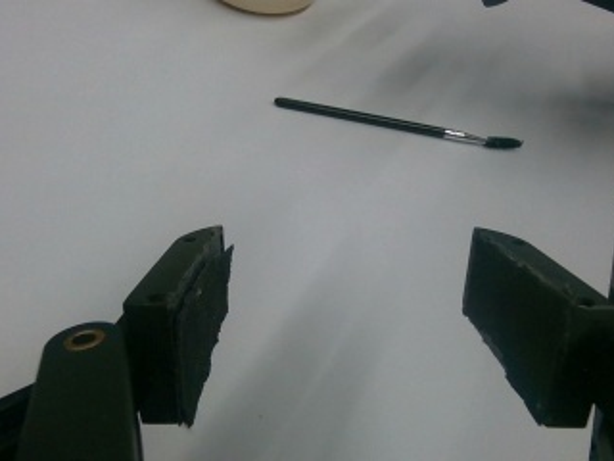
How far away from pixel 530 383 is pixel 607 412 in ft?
0.047

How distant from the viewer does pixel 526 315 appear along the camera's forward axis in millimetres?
78

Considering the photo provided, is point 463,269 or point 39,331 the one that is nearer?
point 39,331

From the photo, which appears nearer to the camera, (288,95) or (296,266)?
(296,266)

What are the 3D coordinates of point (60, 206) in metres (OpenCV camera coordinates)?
(-0.121, -0.012, 0.205)

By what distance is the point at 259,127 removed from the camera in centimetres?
25.7

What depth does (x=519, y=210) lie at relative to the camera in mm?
251

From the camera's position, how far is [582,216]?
0.257m

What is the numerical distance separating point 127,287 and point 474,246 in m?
0.151

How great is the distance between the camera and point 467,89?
1.038 ft

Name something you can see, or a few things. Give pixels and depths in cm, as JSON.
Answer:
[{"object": "thin black brush", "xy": [394, 121], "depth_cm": 27.4}]

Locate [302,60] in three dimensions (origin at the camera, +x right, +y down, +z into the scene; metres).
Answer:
(-0.003, -0.124, 0.304)

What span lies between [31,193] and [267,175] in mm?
119

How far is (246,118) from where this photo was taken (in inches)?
10.27

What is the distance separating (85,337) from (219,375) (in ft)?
0.360

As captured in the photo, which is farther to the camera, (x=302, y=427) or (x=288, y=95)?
(x=288, y=95)

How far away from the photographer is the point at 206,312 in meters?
0.085

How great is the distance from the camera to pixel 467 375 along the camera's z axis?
18.6 cm
